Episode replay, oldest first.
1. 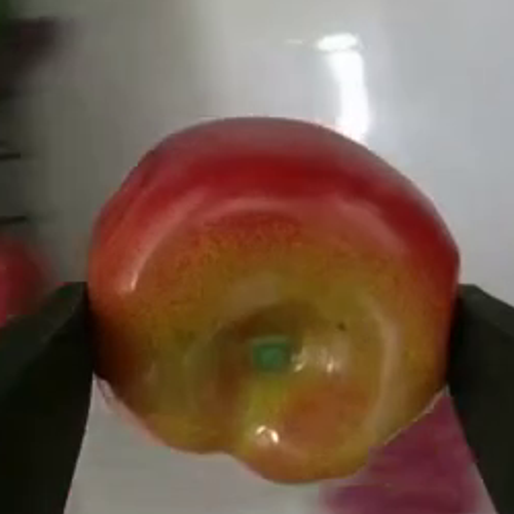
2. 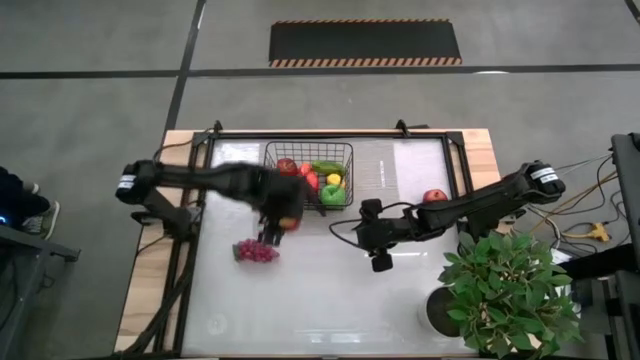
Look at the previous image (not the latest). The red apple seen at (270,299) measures 5.3 centimetres across.
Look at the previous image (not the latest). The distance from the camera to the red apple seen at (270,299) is 9.1 centimetres.
